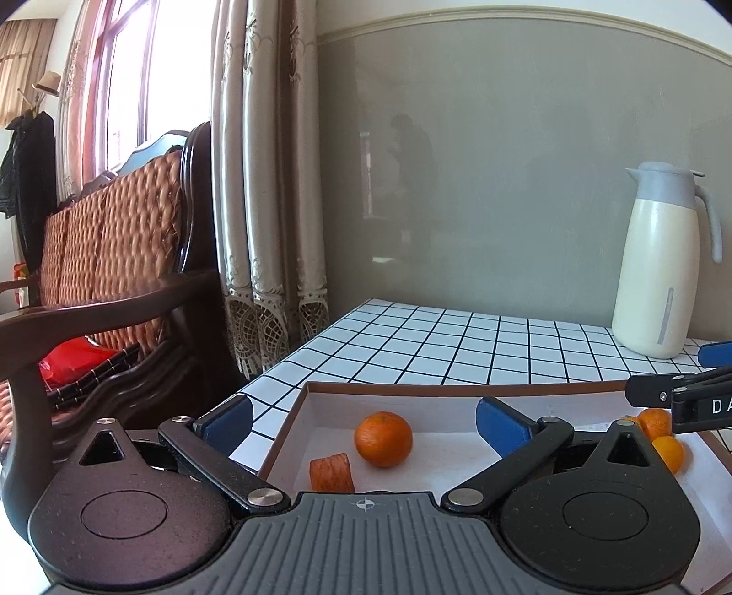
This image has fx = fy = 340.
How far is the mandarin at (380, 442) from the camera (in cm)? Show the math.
Physical span ~ 4.1 cm
Opposite edges: (364, 459), (404, 419)
Span in pixels = sqrt((404 - 364)**2 + (459 - 419)**2) = 57 px
Distance from the camera = focal length * physical span / span in pixels = 340 * 4.1 / 57 = 24.5 cm
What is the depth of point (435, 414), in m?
0.270
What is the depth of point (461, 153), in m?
0.524
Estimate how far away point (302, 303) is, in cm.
63.8
